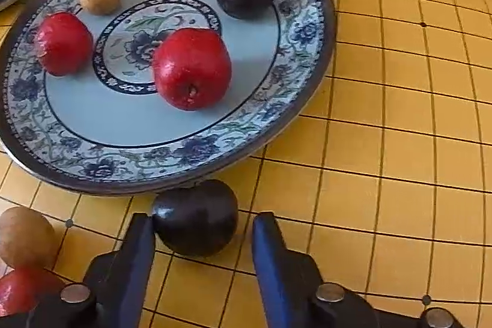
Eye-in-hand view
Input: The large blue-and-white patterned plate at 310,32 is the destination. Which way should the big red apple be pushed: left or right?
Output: right
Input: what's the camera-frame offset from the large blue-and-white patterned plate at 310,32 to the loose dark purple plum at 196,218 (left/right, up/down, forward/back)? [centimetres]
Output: 4.9 cm to the left, 7.1 cm down, 4.3 cm back
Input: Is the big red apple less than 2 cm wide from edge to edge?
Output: nope
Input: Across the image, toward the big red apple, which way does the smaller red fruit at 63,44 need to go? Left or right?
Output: right
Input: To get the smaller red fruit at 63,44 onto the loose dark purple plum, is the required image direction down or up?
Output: down
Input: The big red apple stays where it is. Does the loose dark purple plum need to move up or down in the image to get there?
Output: up
